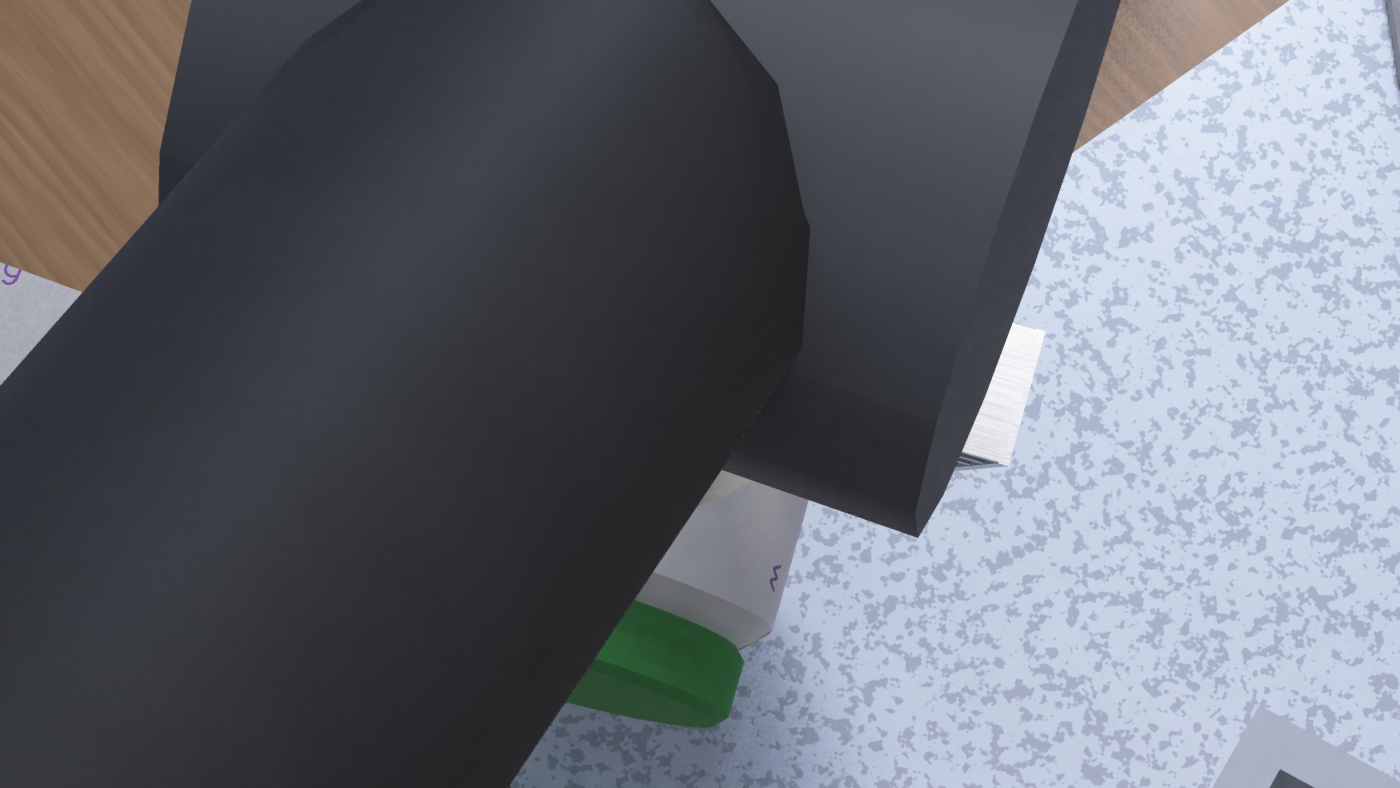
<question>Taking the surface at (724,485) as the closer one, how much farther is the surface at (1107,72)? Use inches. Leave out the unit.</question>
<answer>10.5</answer>
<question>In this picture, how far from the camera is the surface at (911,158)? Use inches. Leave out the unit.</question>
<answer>27.8</answer>
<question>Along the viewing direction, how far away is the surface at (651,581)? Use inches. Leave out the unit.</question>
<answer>39.8</answer>
